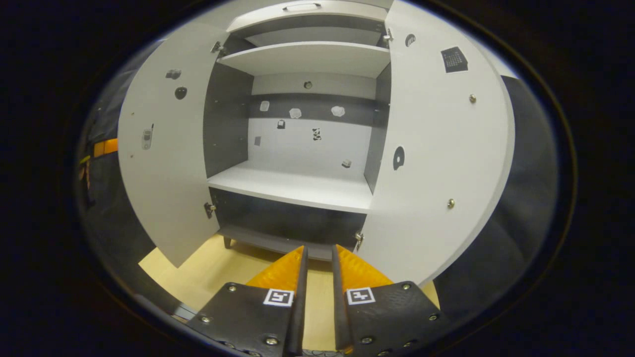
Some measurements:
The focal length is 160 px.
Operator: What's the distance from my viewpoint to the surface at <442, 182>? I need it in inches. Spell it out.
Robot: four inches
Operator: What's the distance from my viewpoint to the pale shoe cabinet at pixel <297, 186>? I need it in inches. Spell it out.
Robot: seventeen inches
Operator: What's the distance from my viewpoint to the surface at <406, 246>? I need it in inches. Spell it out.
Robot: six inches
Operator: What's the distance from my viewpoint to the surface at <385, 131>? I need it in inches. Spell it out.
Robot: thirteen inches
Operator: What's the distance from my viewpoint to the surface at <291, 190>? I need it in inches. Spell it out.
Robot: sixteen inches
Operator: What's the distance from my viewpoint to the surface at <441, 239>? I need it in inches. Spell it out.
Robot: four inches
